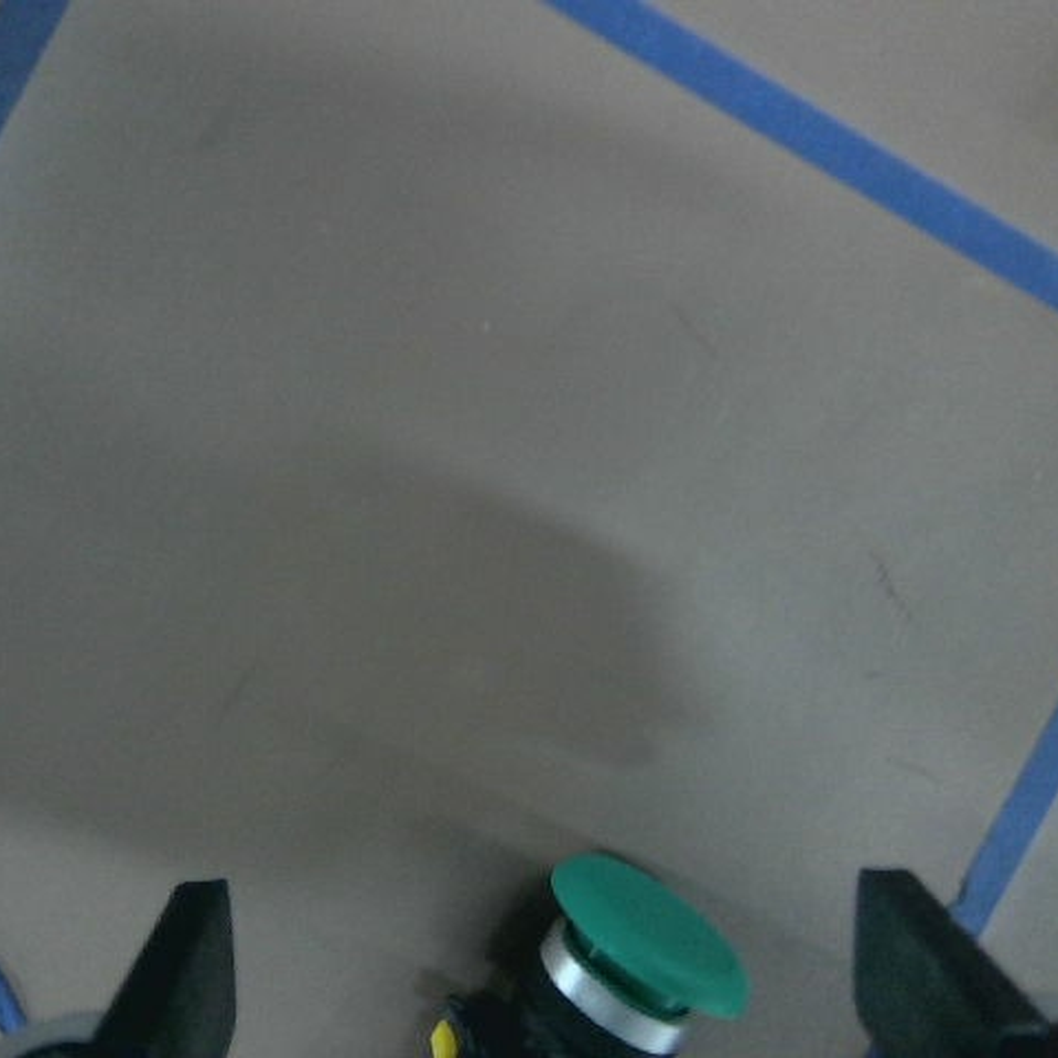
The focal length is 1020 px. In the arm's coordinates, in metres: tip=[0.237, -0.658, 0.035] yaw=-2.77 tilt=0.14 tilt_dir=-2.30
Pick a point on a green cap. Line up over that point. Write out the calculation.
Green cap: at (642, 942)
Spot straight below the gripper: (498, 821)
Gap right in the picture ≈ 0.019 m
Gap up in the picture ≈ -0.012 m
Picture right, in the arm's axes = (cos(yaw), sin(yaw)) = (cos(-2.77), sin(-2.77)) = (-0.932, -0.363)
Picture up, in the arm's axes = (-sin(yaw), cos(yaw)) = (0.363, -0.932)
Move = gap right · picture right + gap up · picture up = 0.019 · (-0.932, -0.363) + (-0.012) · (0.363, -0.932) = (-0.022, 0.004) m
Goal = tip + move = (0.237, -0.658) + (-0.022, 0.004) = (0.215, -0.654) m
Distance to move = √((-0.022)² + 0.004²) = 0.022 m
Lined up before moving (within 0.02 m)? 0.022 ≥ 0.02, so no
